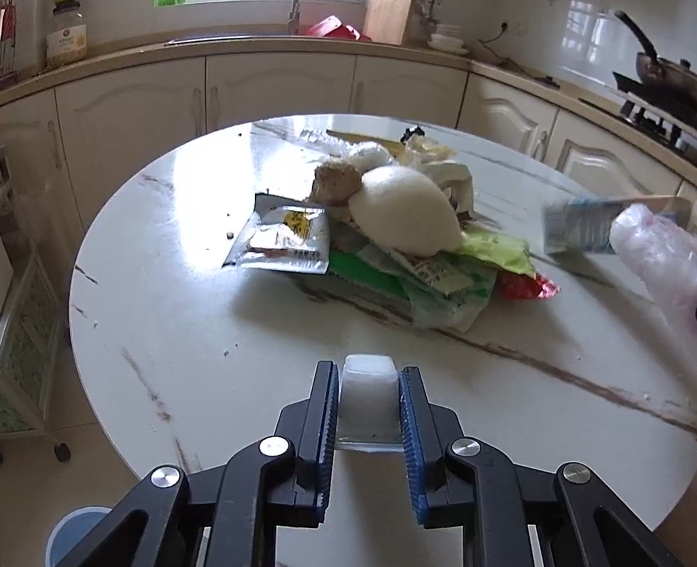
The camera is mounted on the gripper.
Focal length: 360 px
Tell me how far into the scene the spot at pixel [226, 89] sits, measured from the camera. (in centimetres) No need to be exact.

Approximately 106 cm.

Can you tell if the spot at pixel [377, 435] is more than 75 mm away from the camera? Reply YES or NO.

YES.

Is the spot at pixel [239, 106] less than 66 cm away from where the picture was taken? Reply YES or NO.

NO.

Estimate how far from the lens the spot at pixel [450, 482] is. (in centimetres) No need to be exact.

Approximately 7 cm.

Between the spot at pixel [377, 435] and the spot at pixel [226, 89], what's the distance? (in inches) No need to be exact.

Approximately 49 in.

